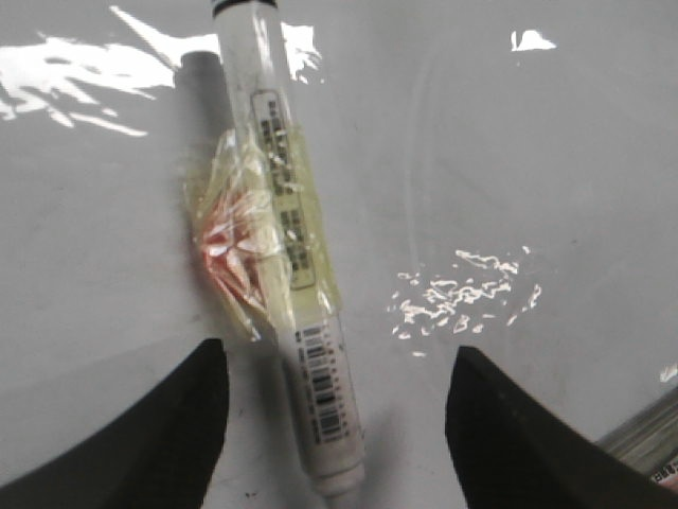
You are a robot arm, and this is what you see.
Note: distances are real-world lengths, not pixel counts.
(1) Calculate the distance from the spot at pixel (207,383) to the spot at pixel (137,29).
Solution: The distance is about 9.2 cm.
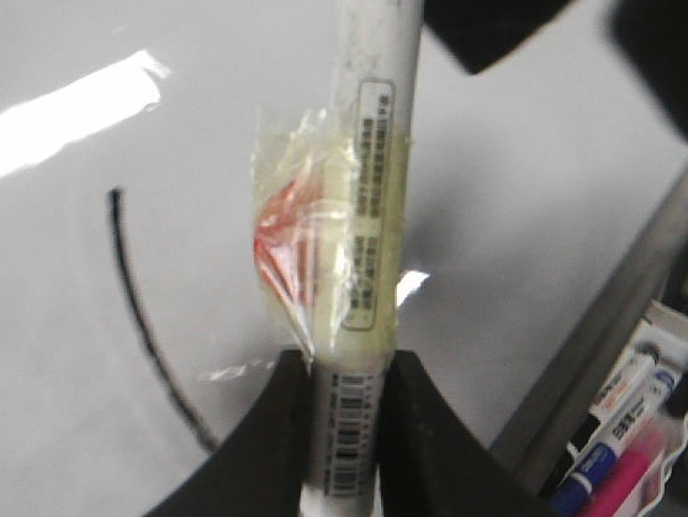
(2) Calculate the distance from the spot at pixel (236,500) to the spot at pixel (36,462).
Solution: The distance is about 9.8 cm.
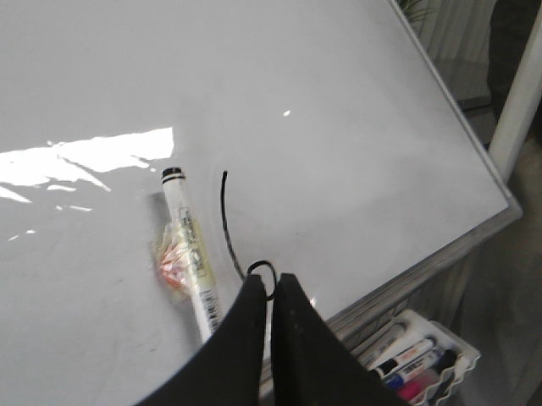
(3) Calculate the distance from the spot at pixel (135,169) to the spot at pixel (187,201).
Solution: The distance is about 4.4 cm.
